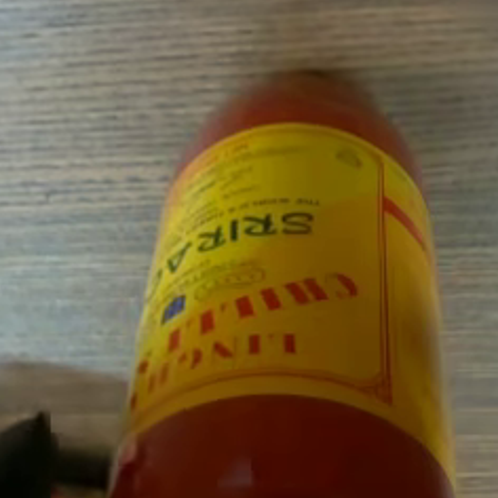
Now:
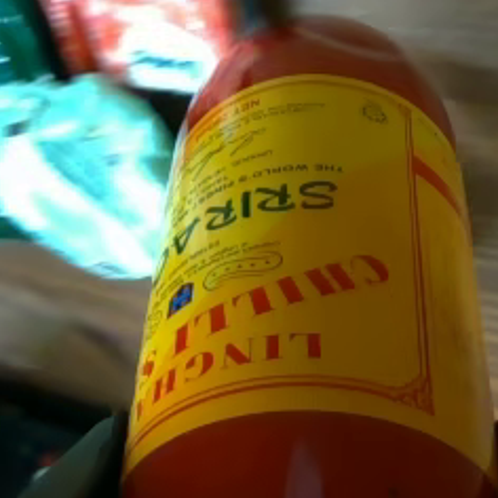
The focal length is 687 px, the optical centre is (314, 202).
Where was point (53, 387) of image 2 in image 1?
out of view
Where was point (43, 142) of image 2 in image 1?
out of view
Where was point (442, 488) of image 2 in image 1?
on the gripper
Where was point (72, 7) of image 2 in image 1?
out of view
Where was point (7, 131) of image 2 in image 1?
out of view
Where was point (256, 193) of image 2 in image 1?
moved
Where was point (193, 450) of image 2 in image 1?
on the gripper
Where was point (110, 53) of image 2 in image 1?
out of view
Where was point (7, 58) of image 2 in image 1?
out of view
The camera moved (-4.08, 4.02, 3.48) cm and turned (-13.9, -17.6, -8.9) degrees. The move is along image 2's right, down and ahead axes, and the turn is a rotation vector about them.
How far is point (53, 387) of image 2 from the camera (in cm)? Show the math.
Same point in image 1: out of view, so can't triangulate
Depth by eye ≈ 48.8 cm
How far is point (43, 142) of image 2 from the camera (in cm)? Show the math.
Same point in image 1: out of view, so can't triangulate
Depth by eye ≈ 23.6 cm
